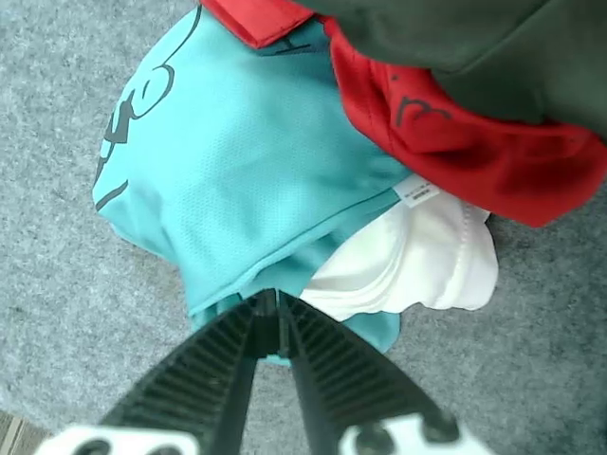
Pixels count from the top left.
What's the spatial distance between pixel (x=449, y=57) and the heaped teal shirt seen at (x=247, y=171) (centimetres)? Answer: about 8.5 cm
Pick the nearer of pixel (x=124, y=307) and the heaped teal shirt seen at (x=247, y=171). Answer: the heaped teal shirt seen at (x=247, y=171)
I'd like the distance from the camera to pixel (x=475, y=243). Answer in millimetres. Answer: about 204 mm
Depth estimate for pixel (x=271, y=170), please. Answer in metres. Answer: about 0.169 m
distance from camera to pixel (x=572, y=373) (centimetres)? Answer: about 24.3 cm
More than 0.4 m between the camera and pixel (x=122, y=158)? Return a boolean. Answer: false
